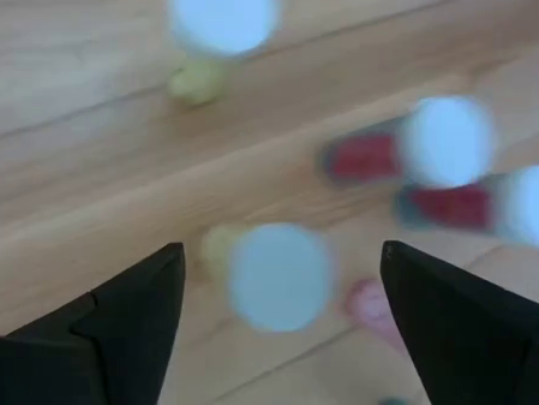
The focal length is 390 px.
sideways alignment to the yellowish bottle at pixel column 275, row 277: left: 0.3 cm
